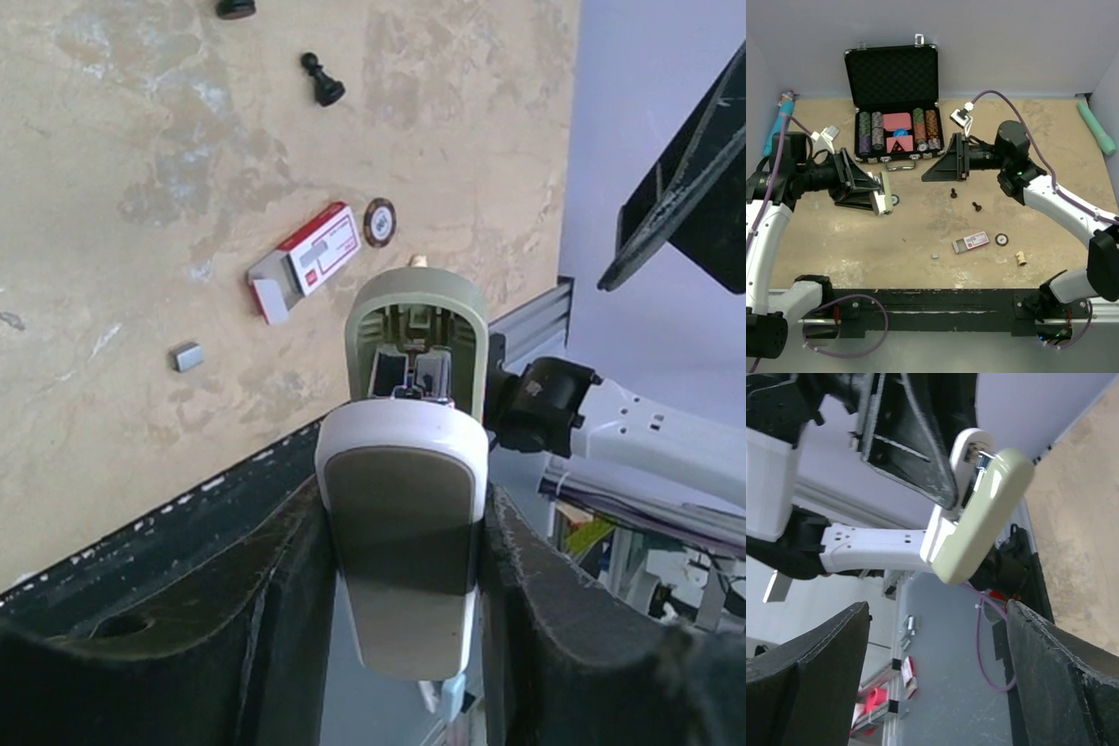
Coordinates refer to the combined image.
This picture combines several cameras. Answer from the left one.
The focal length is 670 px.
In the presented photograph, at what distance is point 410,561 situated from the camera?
129 mm

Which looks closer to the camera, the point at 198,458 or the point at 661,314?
the point at 198,458

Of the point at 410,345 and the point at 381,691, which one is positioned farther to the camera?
the point at 381,691

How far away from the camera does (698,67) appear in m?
0.708

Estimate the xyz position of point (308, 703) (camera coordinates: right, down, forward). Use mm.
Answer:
(-11, 56, 115)

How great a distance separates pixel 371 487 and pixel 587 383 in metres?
0.523

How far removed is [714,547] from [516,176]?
1.823 ft

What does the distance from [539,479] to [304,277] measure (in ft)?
1.989

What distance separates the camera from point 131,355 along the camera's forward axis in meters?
0.397

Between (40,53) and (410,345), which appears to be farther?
(40,53)

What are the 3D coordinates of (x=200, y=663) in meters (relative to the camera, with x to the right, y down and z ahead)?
(-0.016, 0.027, 0.064)

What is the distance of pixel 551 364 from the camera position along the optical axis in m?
0.616

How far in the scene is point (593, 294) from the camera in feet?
2.887

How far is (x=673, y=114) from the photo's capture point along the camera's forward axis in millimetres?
738

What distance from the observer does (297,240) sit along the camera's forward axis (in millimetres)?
467

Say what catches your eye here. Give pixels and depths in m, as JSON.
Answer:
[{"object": "beige stapler", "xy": [400, 467], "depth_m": 0.110}]

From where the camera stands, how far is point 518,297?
31.01 inches

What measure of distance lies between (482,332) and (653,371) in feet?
2.669
